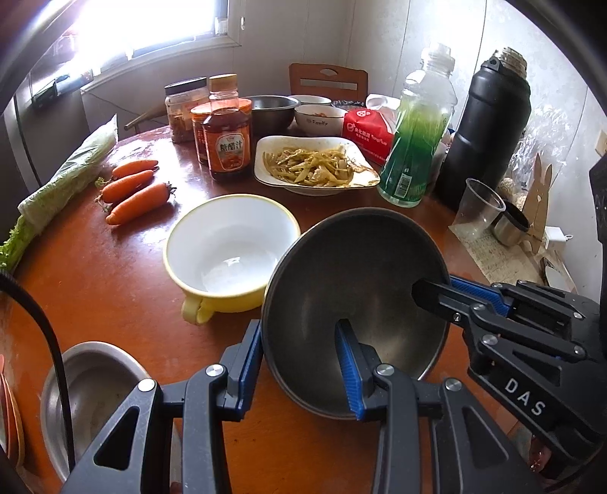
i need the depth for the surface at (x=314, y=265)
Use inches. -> 5.1 in
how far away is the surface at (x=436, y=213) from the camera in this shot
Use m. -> 0.303 m
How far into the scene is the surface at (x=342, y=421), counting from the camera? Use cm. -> 14.2 cm
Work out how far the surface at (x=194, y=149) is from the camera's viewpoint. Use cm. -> 38.5 cm
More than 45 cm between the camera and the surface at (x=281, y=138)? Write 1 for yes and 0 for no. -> 0
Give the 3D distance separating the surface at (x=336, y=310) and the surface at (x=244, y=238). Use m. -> 0.123 m
